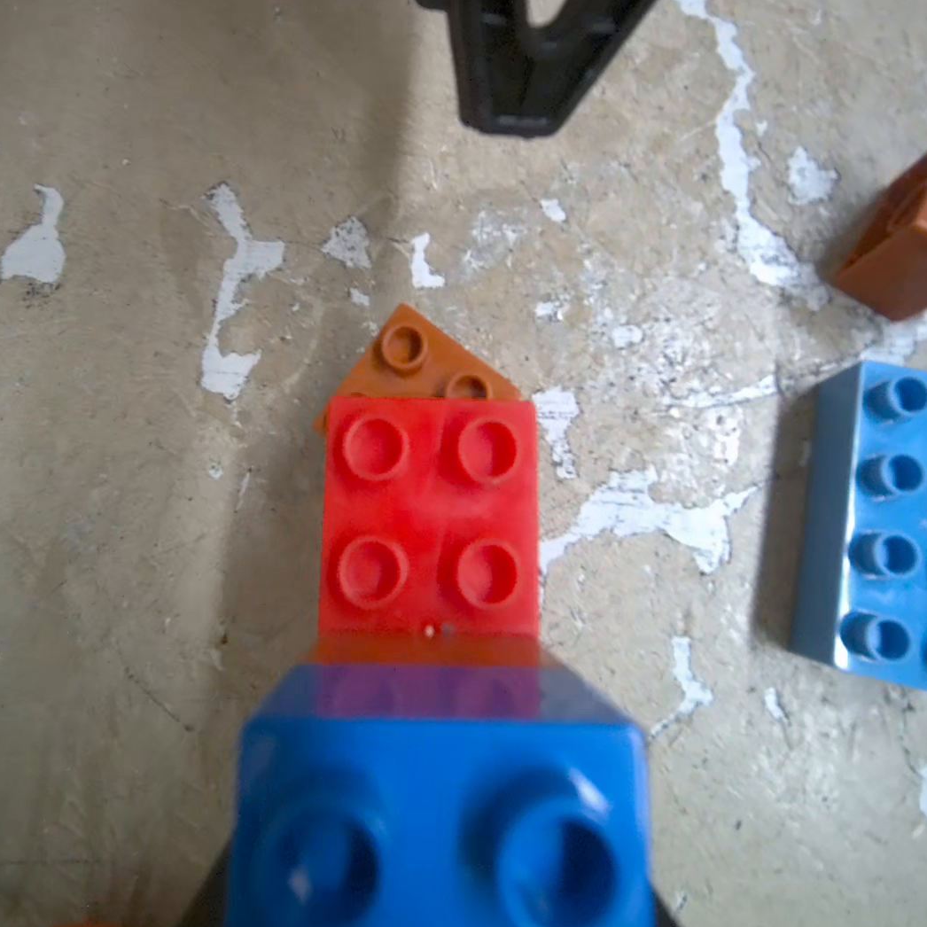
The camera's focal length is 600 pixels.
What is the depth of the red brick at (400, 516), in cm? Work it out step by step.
True size ≈ 3.0 cm
Edges: (324, 515), (537, 519)
Apparent size = √((537 − 324)² + (519 − 515)²) = 213 px
Distance from the camera = focal length × true size / apparent size = 600 × 3.0 / 213 = 8.5 cm
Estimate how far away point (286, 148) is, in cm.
18.0
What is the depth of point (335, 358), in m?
0.17
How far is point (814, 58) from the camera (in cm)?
16.9
